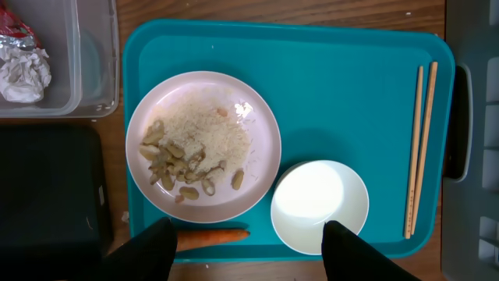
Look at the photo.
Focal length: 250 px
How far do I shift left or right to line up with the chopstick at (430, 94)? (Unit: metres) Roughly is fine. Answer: right by 0.24 metres
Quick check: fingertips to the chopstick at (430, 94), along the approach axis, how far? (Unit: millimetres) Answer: 256 millimetres
